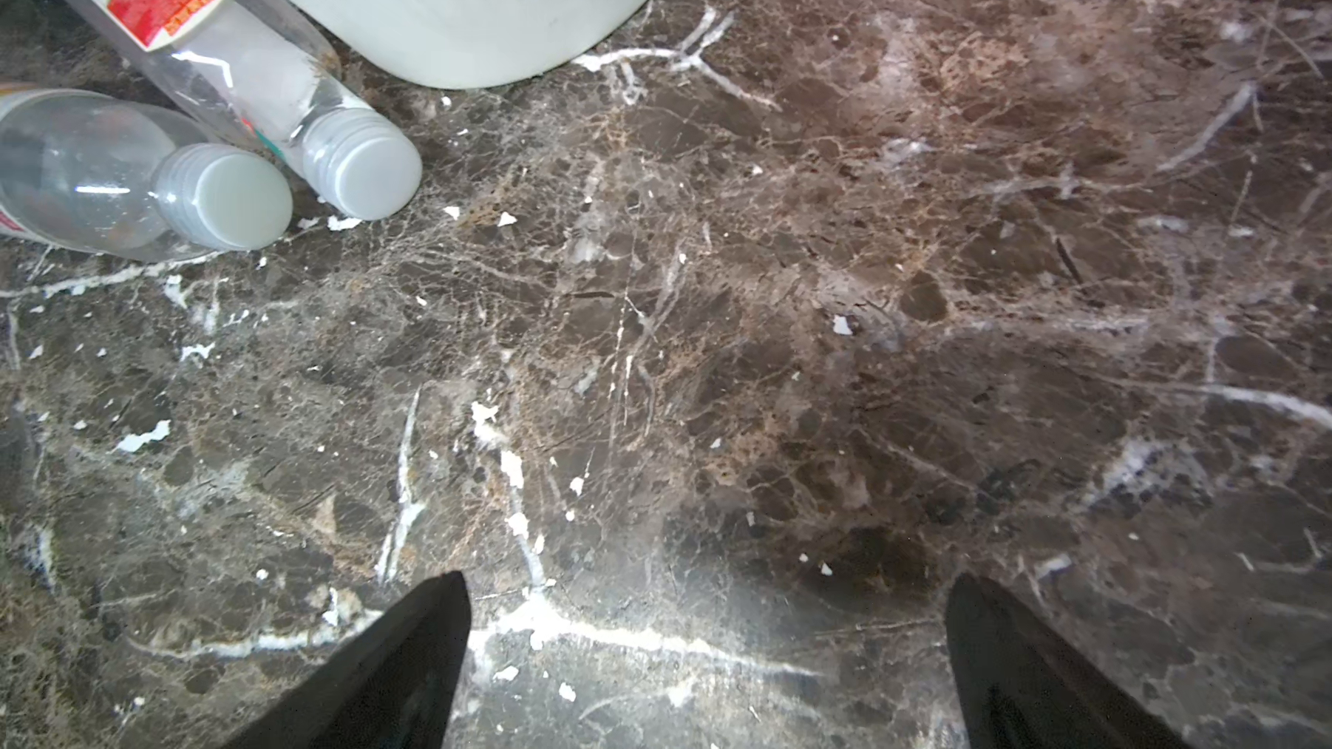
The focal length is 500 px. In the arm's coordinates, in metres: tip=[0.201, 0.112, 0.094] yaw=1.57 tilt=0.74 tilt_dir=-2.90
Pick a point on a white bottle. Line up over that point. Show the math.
White bottle: pixel (120, 180)
Where the gripper would land: (748, 535)
Error right in the image ≈ -0.243 m
Error up in the image ≈ 0.127 m
Image right, in the arm's axes = (cos(yaw), sin(yaw)) = (cos(1.57), sin(1.57)) = (0.001, 1.000)
Image up, in the arm's axes = (-sin(yaw), cos(yaw)) = (-1.000, 0.001)
Move = error right × image right + error up × image up = -0.243 × (0.001, 1.000) + 0.127 × (-1.000, 0.001) = (-0.127, -0.243) m
Target = tip + move = (0.201, 0.112) + (-0.127, -0.243) = (0.074, -0.131) m
Distance to move = √((-0.127)² + (-0.243)²) = 0.274 m
Lined up already (within 0.02 m)? 0.274 ≥ 0.02, so no
